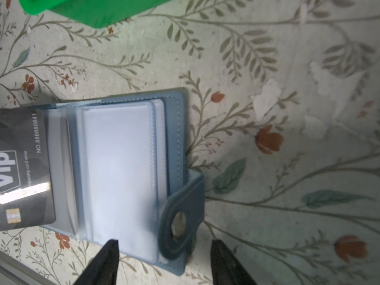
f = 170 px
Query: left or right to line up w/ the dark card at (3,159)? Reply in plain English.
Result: Relative to my fingers, the dark card at (3,159) is on my left.
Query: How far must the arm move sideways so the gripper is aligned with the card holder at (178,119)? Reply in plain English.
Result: The TCP must translate sideways to align with the card holder at (178,119), by 0.8 cm right.
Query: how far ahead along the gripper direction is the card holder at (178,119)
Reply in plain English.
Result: The axial distance from the jaws to the card holder at (178,119) is 3.2 cm.
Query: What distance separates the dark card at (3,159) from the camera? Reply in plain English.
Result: Seen from the camera, the dark card at (3,159) lies at a depth of 12.3 cm.
